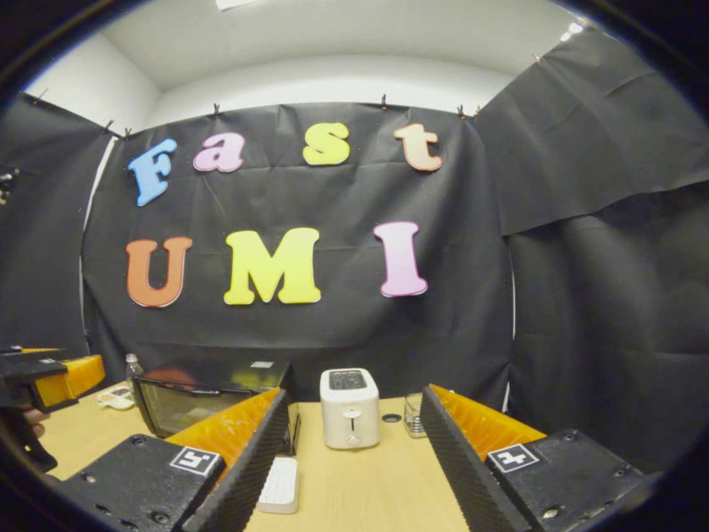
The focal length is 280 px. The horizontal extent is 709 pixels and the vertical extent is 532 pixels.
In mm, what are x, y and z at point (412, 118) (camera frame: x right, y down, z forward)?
(281, -808, 1108)

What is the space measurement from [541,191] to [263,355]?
3.979 feet

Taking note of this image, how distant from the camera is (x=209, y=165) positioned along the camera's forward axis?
97.6 centimetres

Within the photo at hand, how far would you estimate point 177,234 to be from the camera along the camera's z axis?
0.92m

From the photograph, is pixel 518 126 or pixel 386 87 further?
pixel 386 87

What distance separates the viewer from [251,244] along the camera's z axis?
37.40 inches

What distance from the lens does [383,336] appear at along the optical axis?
93.2 cm

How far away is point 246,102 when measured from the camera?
109.6 centimetres

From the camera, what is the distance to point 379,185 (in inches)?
40.28

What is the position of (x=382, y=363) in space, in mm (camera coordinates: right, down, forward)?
(104, 397, 916)

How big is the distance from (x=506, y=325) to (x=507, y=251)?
1.136 ft

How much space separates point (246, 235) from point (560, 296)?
1143mm

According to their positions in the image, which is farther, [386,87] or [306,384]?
[386,87]

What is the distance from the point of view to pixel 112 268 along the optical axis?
810 millimetres

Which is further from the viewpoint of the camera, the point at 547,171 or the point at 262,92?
the point at 262,92

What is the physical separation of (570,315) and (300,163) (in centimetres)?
117.9

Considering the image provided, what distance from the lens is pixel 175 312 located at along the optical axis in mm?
858

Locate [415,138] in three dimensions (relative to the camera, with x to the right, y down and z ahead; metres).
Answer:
(0.277, -0.653, 1.080)

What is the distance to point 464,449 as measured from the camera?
0.241 ft

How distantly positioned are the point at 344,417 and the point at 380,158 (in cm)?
104.5

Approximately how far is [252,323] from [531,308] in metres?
1.03
